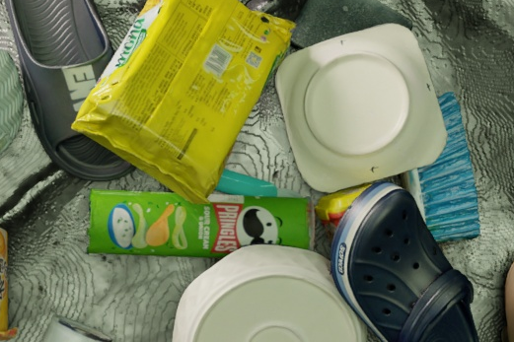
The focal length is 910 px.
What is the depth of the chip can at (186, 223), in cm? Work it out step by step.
Edges: (89, 222), (314, 229)
True size across the view ≈ 23.6 cm
Size in the image = √((314 - 89)² + (229 - 222)²) = 225 px
Distance from the camera = focal length × true size / size in the image = 910 × 23.6 / 225 = 95.4 cm
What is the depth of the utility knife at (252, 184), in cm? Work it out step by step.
Edges: (220, 177), (301, 197)
True size across the view ≈ 9.0 cm
Size in the image = √((301 - 220)² + (197 - 177)²) = 83 px
Distance from the camera = focal length × true size / size in the image = 910 × 9.0 / 83 = 98.7 cm
